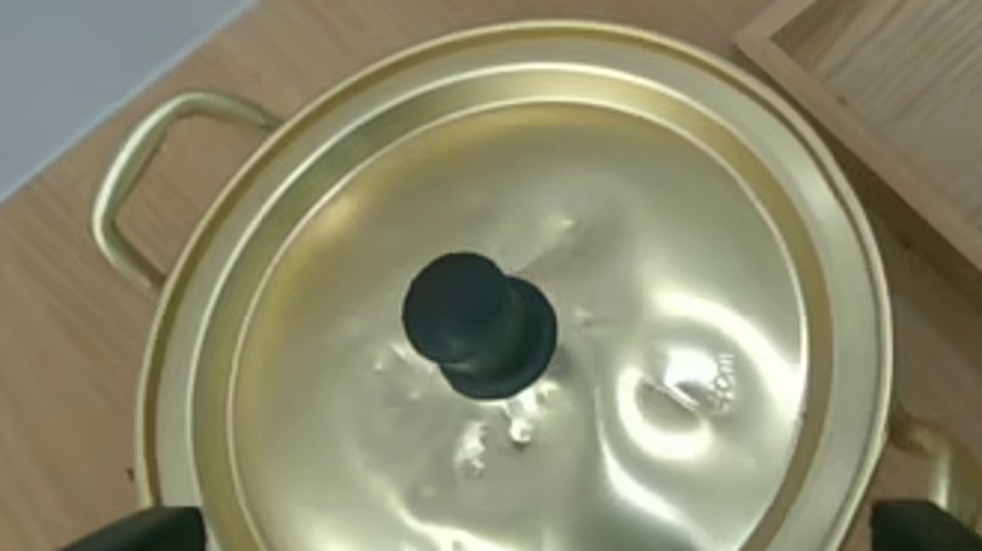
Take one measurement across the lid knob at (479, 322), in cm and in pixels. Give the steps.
Real size ≈ 3.4 cm
Edge pixels: (425, 268), (537, 379)
Size in the image = √((537 − 425)² + (379 − 268)²) = 158 px
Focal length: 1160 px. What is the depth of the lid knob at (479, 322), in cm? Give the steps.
Distance from the camera = focal length × real size / size in the image = 1160 × 3.4 / 158 = 25.0 cm
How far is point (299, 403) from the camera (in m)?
0.26
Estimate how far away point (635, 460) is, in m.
0.24
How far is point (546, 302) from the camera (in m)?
0.25
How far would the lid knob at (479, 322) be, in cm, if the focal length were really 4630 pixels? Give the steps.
Distance from the camera = focal length × real size / size in the image = 4630 × 3.4 / 158 = 99.6 cm
